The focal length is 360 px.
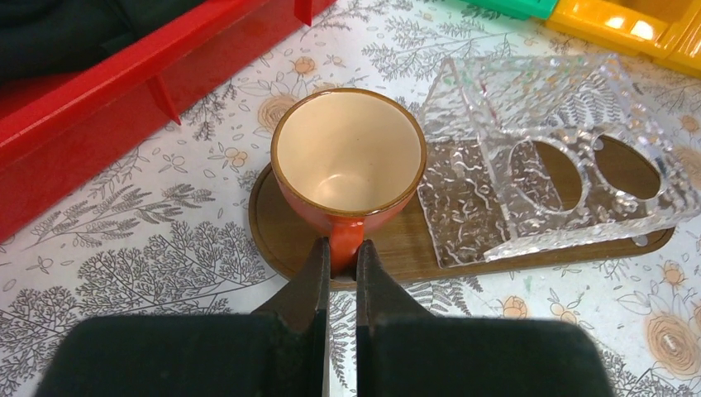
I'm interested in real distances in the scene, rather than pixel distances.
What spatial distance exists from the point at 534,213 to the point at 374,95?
3.34 inches

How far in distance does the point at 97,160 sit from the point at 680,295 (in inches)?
16.50

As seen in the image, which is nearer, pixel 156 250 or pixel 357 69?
pixel 156 250

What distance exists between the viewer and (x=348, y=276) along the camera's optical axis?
0.431ft

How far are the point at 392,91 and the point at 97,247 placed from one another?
0.804 feet

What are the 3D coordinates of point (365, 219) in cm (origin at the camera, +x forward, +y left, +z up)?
(13.4, -0.5, -0.6)

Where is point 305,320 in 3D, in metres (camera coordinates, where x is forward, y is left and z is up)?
(0.071, 0.009, -0.024)

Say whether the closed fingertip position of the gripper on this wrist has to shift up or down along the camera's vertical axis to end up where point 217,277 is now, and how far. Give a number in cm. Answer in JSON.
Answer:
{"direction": "down", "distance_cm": 2.8}

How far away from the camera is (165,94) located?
221 millimetres

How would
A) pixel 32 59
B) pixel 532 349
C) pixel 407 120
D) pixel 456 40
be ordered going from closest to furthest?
pixel 532 349 → pixel 407 120 → pixel 32 59 → pixel 456 40

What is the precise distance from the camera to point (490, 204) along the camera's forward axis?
235mm

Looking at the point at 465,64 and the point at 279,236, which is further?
the point at 279,236

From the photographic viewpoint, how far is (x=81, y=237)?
0.717 ft

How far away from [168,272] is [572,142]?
0.235m

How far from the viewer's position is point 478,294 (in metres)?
0.239

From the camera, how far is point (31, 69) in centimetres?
22.8

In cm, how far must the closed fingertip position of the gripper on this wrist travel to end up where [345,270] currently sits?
2.1

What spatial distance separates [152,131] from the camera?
0.814 ft

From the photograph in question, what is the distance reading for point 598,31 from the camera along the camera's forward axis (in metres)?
0.338

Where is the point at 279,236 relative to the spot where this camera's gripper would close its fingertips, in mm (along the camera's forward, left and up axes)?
(60, 40, -2)

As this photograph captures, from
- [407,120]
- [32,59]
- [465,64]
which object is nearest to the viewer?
[407,120]

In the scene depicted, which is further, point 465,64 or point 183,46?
point 183,46

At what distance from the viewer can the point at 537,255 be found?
8.98 inches

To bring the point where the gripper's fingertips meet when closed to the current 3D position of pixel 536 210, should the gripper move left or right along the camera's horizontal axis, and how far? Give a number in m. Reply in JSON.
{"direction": "right", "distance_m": 0.079}

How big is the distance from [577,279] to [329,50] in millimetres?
273

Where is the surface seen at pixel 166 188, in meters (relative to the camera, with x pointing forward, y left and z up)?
(0.240, 0.126, 0.010)

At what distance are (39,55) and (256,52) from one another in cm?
14.0
